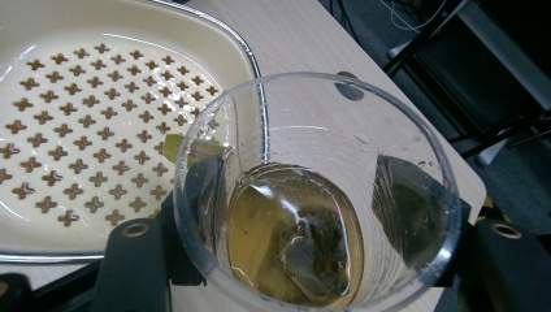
- Give me the range from the camera to the spot at pixel (96,20). Give it in inches. Answer in a sentence.
- From the viewpoint of this photo, the spot at pixel (96,20) is 6.3 inches away.
- How far is the spot at pixel (69,291) from me, looking through this camera? Give it in inches. Answer in a sentence.
- In camera coordinates, the spot at pixel (69,291) has a depth of 2.4 inches.
- Report the depth value at the strainer seen at (85,103). Give it in inches. Answer in a sentence.
- Along the camera's viewing axis, the strainer seen at (85,103) is 5.8 inches out.
